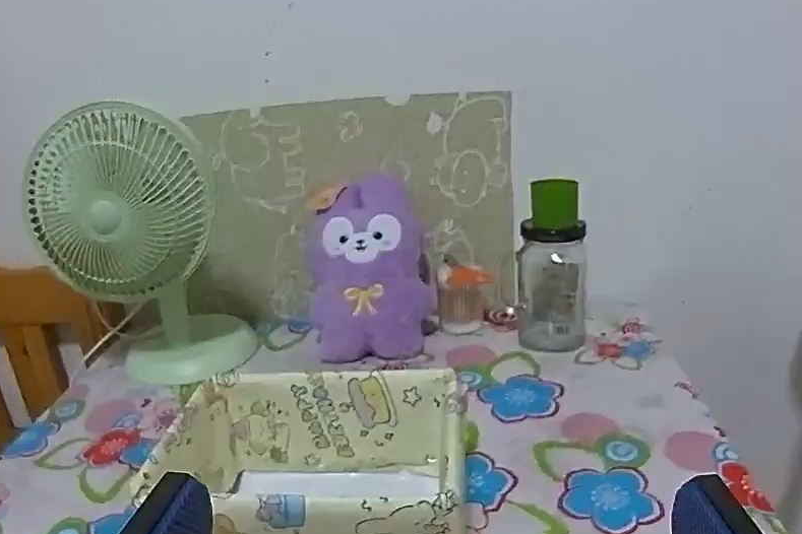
Measured against the purple plush toy, the green desk fan falls to the left in the image.
In image terms, the vertical direction the green desk fan must move to reach the purple plush toy is down.
